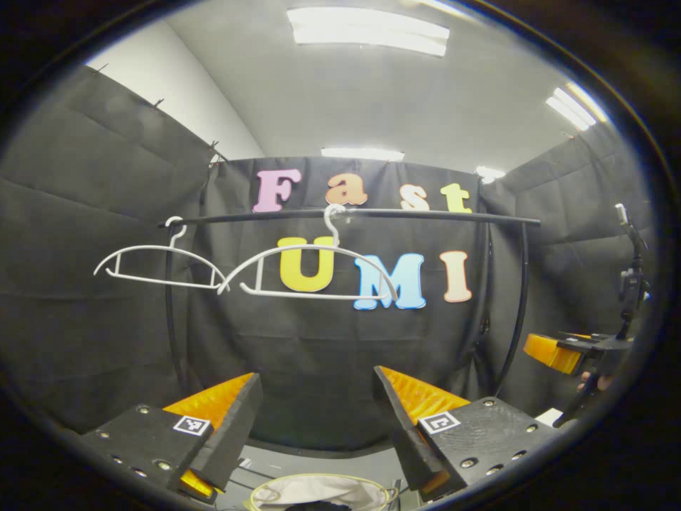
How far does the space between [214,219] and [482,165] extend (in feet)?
12.098

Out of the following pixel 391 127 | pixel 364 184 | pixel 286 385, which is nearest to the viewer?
pixel 286 385

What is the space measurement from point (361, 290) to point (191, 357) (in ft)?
3.500

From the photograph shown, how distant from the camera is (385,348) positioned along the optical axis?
1.035 metres

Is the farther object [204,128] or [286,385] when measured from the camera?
[204,128]

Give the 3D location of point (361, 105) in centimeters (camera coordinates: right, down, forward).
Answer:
(31.3, -199.8, 211.2)

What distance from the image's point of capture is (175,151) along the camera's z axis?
0.976 meters

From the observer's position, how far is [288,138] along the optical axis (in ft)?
9.056

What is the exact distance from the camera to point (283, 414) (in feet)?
3.022

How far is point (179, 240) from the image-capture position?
102.3cm

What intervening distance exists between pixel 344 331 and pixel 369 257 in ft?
1.445

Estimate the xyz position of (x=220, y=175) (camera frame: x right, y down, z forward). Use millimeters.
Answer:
(-814, -637, 1315)

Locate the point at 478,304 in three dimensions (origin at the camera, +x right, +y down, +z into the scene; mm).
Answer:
(781, 304, 1072)

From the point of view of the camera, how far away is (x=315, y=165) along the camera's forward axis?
136.2 cm

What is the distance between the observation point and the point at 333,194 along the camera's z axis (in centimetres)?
129.0

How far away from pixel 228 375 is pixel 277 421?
415 mm

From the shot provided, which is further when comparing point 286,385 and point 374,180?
point 374,180

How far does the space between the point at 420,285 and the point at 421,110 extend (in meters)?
2.365

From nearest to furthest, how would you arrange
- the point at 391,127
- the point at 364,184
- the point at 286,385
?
the point at 286,385 → the point at 364,184 → the point at 391,127

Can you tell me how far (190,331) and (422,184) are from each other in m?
1.687

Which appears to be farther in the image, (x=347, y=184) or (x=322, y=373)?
(x=347, y=184)

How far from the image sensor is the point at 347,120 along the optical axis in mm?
2398

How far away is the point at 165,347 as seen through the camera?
792mm
